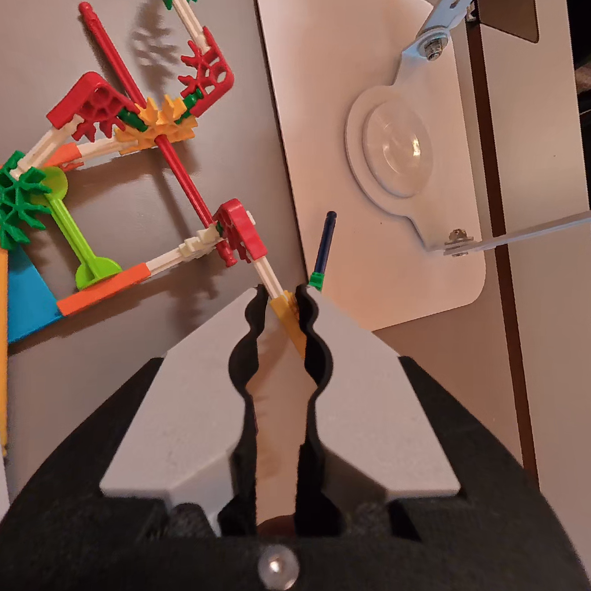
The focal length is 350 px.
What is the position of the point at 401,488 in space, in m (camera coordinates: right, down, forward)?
(0.019, 0.035, 0.062)

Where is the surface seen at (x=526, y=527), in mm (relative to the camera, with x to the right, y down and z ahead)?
(38, 38, 56)

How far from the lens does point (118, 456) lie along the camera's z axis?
65 millimetres

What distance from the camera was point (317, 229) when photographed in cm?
21.6

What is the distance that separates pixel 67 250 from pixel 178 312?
54 mm

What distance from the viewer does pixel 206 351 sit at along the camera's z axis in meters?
0.094

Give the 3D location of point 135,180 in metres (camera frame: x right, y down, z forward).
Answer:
(-0.076, -0.054, 0.171)

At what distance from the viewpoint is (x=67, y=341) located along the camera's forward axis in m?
0.149

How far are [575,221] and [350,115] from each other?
0.139 m

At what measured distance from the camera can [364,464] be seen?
0.066 metres

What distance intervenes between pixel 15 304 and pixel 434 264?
250mm

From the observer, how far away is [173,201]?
17.8 centimetres

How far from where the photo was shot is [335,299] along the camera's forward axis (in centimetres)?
21.9

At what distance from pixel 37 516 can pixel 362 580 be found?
0.173ft

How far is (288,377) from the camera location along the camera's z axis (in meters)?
0.200

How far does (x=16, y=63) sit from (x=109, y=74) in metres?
0.036

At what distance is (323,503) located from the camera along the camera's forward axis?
0.627 ft
